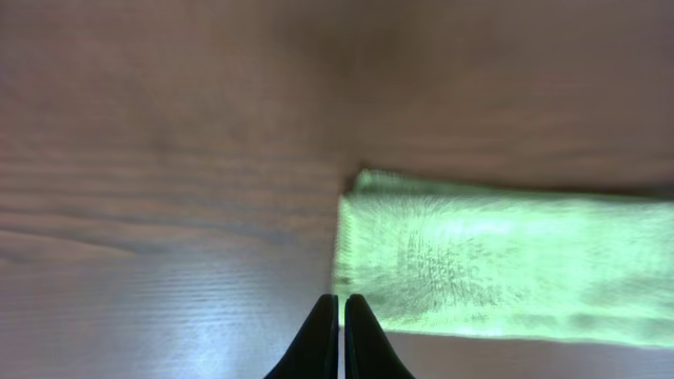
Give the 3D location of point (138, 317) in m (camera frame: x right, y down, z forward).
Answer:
(-0.140, 0.089, 0.236)

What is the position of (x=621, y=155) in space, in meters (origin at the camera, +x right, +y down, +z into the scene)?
(0.247, -0.031, 0.296)

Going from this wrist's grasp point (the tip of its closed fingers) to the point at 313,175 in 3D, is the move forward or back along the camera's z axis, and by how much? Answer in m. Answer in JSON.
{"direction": "forward", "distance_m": 0.160}

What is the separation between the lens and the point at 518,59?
0.281 meters

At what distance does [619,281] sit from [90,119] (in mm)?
440

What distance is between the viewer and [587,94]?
0.291m

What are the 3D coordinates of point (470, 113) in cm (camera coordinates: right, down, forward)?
(10.5, -6.2, 27.4)

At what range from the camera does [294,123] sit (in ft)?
0.830

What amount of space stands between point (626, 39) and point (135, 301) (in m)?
0.450

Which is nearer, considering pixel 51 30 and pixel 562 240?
pixel 51 30

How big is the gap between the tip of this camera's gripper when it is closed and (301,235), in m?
0.161

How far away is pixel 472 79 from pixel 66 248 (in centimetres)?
32.2

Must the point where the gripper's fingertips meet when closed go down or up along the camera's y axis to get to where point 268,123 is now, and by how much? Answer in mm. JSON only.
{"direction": "up", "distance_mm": 82}

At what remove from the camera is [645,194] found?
11.80 inches

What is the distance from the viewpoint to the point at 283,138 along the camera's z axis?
25.2 cm

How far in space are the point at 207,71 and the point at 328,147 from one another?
0.102 m

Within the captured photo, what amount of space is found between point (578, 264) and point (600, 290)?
0.032 meters

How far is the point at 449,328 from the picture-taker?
0.271 metres

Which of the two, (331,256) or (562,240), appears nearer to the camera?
(331,256)

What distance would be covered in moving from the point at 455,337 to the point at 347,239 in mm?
119

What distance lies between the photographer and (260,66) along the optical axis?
0.249m

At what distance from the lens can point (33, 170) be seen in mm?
227

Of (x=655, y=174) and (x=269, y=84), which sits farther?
(x=655, y=174)

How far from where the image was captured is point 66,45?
0.755 ft

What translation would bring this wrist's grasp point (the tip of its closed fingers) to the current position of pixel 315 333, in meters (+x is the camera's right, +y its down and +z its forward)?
(-0.004, -0.005, -0.026)
